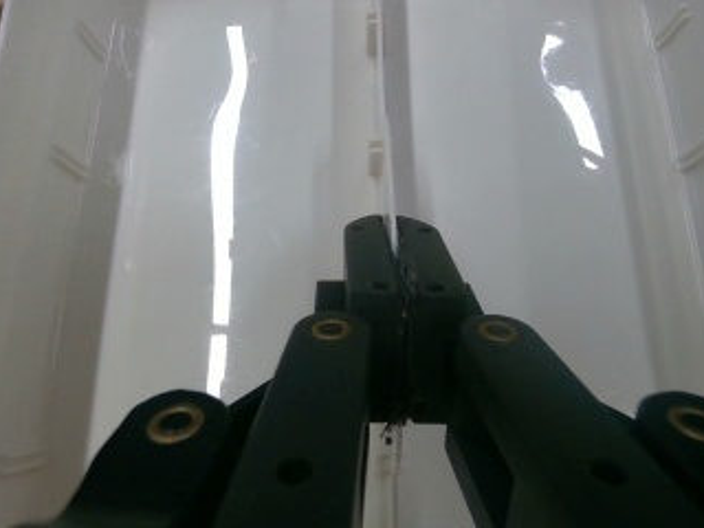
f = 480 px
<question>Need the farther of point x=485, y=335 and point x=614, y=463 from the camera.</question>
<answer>point x=485, y=335</answer>
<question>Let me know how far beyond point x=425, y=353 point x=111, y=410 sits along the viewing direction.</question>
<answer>approximately 100 millimeters</answer>
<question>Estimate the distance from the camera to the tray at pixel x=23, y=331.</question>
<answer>approximately 174 millimeters</answer>
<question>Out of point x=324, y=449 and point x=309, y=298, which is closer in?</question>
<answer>point x=324, y=449</answer>
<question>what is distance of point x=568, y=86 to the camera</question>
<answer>approximately 216 millimeters</answer>
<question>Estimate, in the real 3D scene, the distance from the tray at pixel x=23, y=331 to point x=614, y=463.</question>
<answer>approximately 192 millimeters</answer>
